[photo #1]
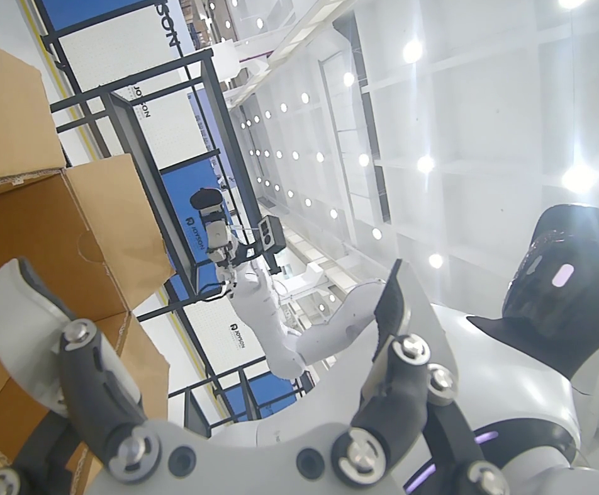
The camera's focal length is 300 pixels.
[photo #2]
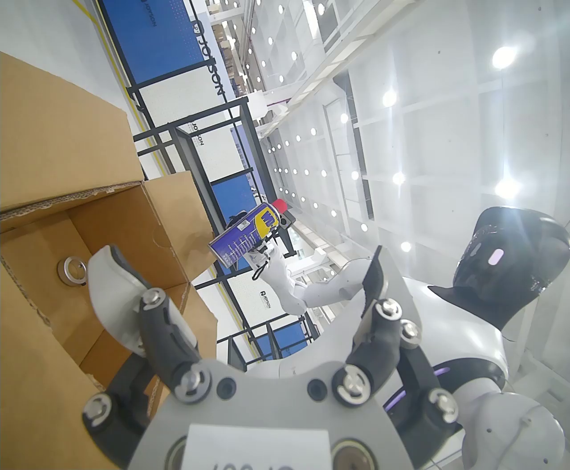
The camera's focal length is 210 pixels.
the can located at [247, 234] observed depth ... 0.45 meters
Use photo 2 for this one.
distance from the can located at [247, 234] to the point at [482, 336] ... 0.49 meters
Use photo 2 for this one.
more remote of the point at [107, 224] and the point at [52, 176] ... The point at [107, 224]
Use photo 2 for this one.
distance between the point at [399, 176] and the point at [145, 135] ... 5.29 meters
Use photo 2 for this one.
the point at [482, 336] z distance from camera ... 0.37 meters
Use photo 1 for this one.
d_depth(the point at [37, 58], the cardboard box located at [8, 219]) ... 1.61 meters
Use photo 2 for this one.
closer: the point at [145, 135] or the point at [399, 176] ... The point at [145, 135]
